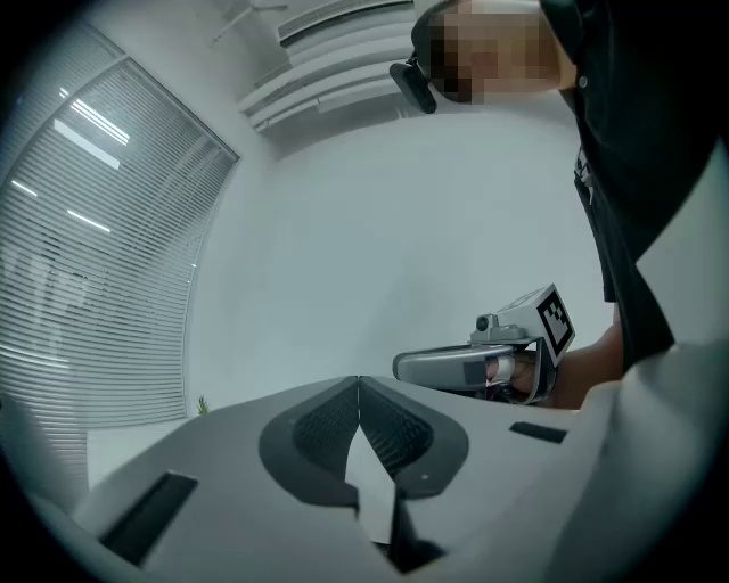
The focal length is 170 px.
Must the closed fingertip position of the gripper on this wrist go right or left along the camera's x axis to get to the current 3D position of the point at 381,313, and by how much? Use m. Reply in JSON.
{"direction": "right", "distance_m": 0.058}

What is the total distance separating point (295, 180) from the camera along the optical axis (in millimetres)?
1005

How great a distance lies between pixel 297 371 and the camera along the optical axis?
741 mm

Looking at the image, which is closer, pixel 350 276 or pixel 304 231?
pixel 350 276

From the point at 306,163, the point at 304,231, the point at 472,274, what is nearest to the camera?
the point at 472,274

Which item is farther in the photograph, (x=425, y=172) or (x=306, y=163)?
(x=306, y=163)

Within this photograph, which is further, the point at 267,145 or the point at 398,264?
the point at 267,145

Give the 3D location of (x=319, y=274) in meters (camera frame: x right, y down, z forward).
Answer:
(-0.211, -0.079, 0.791)

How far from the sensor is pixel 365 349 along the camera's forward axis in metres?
0.655

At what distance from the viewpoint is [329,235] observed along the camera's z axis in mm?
816

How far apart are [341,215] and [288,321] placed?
596mm

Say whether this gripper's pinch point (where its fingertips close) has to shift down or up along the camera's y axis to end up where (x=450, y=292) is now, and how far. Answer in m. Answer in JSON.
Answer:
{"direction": "up", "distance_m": 0.052}

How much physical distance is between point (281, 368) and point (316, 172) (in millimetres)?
1183

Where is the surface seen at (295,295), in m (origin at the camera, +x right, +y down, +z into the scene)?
(-0.342, 0.019, 0.822)

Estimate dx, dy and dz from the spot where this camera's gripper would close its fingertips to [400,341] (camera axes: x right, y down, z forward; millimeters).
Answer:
(127, 131, 509)

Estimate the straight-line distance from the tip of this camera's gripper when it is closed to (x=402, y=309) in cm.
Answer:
55.0

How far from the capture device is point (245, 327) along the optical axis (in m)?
0.875

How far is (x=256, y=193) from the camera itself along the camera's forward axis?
1.051 metres

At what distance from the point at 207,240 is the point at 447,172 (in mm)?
1315

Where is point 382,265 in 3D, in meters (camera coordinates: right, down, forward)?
(0.074, -0.107, 0.702)

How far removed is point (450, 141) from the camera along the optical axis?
737 millimetres

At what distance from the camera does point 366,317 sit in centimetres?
68.1

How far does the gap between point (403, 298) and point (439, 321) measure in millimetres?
157

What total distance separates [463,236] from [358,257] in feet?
1.481

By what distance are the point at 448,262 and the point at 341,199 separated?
626mm

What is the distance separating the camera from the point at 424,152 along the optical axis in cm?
76.7

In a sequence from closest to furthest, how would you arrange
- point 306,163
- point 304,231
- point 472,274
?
point 472,274 < point 304,231 < point 306,163
